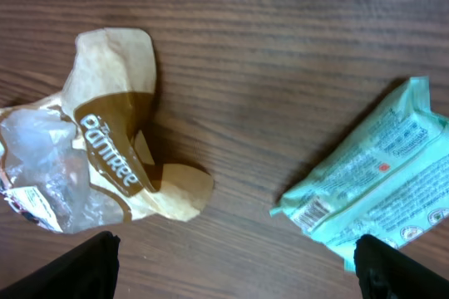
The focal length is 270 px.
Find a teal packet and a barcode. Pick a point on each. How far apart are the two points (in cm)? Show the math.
Teal packet: at (413, 165), depth ≈ 14.4 cm
Barcode: at (315, 211), depth ≈ 18.3 cm
Offset in the image plane ≈ 5.4 cm
Depth offset = 18.3 - 14.4 = 3.9 cm
Distance = √(offset in the image plane² + depth offset²) = √(5.4² + 3.9²) = 6.7 cm
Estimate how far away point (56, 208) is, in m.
0.233
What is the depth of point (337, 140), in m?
0.179
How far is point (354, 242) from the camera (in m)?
0.179
